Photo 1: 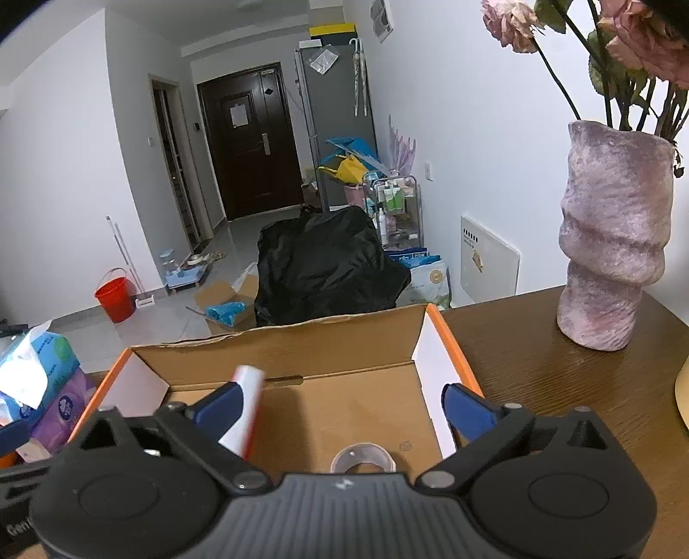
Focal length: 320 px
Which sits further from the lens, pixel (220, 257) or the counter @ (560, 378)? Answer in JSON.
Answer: {"result": "pixel (220, 257)"}
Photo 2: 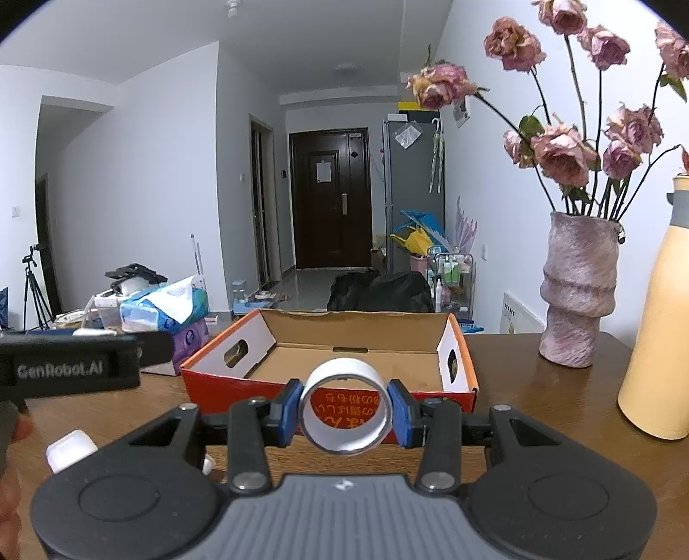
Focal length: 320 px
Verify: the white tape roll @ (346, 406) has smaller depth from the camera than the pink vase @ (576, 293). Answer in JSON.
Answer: {"result": true}
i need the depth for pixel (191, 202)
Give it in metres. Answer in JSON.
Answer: {"result_m": 2.52}
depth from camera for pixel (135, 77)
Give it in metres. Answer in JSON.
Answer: {"result_m": 2.10}
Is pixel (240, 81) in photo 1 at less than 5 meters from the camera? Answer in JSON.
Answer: {"result": true}
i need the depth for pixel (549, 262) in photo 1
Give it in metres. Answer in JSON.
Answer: {"result_m": 0.73}
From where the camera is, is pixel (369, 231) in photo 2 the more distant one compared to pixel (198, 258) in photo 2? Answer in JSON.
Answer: {"result": true}
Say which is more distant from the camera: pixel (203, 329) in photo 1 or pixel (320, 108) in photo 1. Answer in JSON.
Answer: {"result": "pixel (320, 108) in photo 1"}
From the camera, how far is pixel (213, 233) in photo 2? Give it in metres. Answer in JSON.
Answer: {"result_m": 2.61}
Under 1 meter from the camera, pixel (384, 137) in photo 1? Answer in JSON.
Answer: {"result": false}
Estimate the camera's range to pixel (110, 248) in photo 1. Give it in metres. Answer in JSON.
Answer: {"result_m": 2.11}
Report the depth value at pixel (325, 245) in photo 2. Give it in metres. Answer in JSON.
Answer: {"result_m": 4.77}
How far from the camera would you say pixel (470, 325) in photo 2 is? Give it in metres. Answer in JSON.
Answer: {"result_m": 1.88}
